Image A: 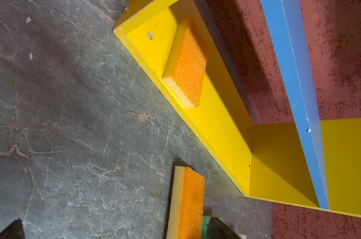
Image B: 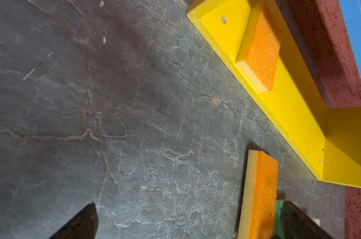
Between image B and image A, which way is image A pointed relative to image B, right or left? right
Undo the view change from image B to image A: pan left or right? left
